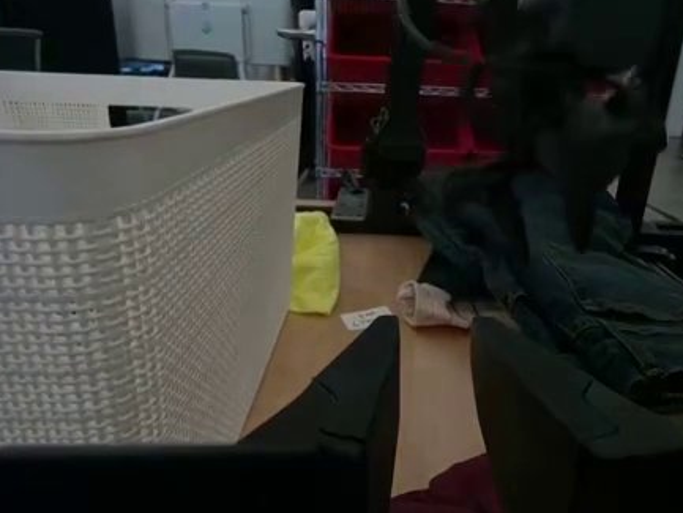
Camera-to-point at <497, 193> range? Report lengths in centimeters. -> 38.4 centimetres
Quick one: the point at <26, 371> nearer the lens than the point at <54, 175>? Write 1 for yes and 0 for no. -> 0
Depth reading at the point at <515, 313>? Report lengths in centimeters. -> 45.7 centimetres
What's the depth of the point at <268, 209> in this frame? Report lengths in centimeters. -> 36.6 centimetres
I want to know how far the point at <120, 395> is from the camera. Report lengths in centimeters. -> 19.9 centimetres
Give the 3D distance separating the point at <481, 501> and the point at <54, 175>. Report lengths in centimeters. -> 25.7 centimetres
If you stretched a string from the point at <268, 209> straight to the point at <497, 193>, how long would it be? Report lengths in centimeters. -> 17.2 centimetres
